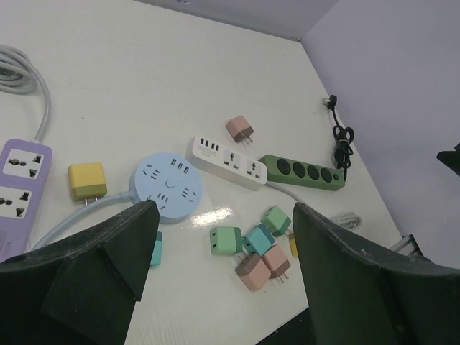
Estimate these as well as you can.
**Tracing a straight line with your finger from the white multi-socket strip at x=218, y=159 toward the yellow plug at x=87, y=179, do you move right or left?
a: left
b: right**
a

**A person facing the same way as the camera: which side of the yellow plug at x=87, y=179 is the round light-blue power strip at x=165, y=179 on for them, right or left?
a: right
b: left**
a

